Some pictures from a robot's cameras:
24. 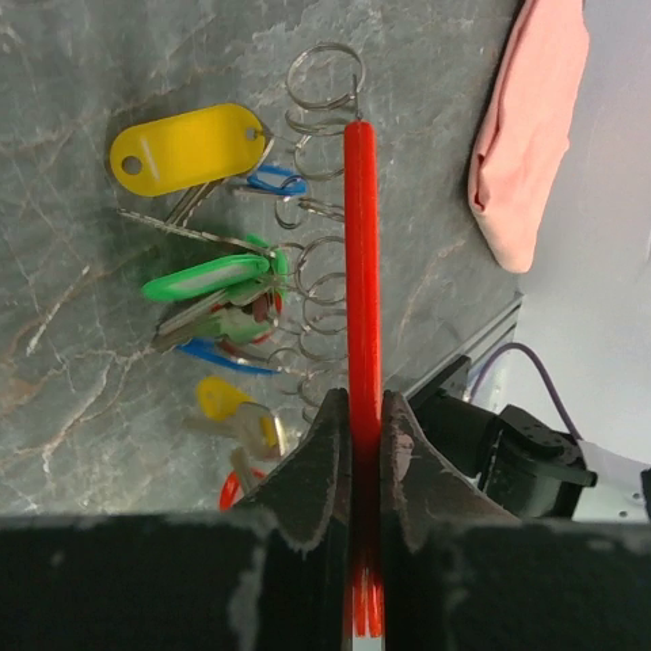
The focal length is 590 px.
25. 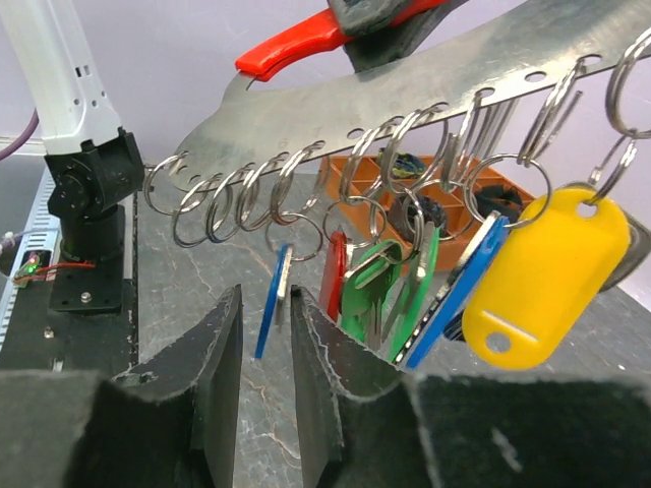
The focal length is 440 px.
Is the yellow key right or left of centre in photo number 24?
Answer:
Left
